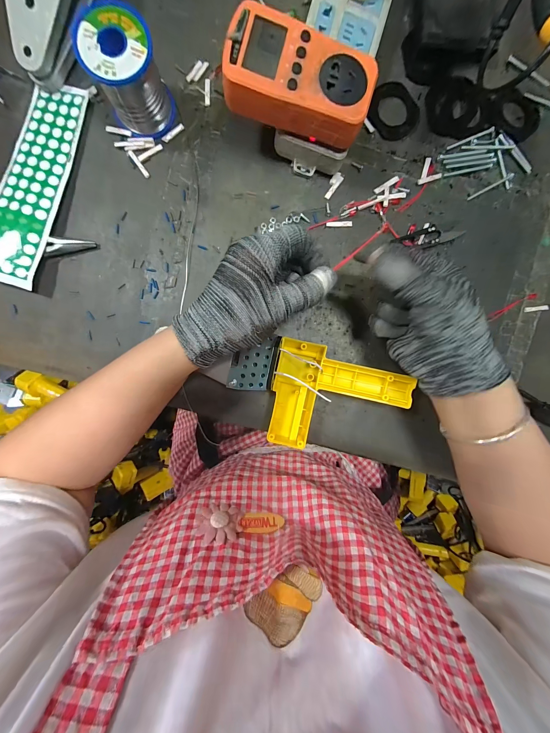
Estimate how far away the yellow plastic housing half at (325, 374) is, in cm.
29.3
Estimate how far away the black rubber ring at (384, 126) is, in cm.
29.2
